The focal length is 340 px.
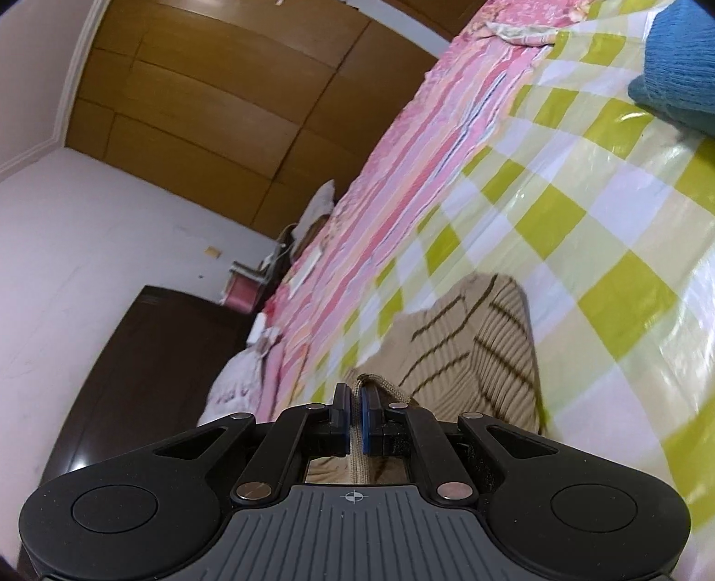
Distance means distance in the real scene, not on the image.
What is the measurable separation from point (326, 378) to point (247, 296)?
1.20 meters

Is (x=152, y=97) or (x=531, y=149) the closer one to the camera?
(x=531, y=149)

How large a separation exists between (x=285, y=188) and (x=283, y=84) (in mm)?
722

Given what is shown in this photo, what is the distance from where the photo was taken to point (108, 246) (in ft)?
5.09

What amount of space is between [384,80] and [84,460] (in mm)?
2398

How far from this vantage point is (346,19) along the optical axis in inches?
62.45

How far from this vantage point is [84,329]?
46.18 inches

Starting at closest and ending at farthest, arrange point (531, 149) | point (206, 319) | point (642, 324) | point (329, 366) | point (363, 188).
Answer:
point (642, 324)
point (531, 149)
point (329, 366)
point (363, 188)
point (206, 319)

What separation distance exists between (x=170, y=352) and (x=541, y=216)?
4.609 feet

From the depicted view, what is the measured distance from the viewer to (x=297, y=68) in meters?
1.76

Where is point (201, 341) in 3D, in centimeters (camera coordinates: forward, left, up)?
(137.6, 68.1, -21.9)

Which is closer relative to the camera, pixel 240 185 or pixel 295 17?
pixel 295 17

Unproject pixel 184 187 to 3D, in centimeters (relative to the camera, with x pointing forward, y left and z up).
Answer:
(218.3, 124.4, 76.1)

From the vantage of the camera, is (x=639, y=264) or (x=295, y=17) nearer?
(x=639, y=264)

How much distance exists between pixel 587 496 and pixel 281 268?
159.9 cm

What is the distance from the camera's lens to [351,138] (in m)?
2.05

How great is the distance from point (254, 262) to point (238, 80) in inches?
48.26

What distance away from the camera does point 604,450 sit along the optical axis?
0.456ft

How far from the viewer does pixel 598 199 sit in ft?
0.69

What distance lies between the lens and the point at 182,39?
1552 mm

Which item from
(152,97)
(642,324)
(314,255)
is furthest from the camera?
(152,97)

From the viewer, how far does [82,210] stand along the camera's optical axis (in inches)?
62.57

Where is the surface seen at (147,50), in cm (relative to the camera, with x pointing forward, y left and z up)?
(154.8, 139.9, 164.0)
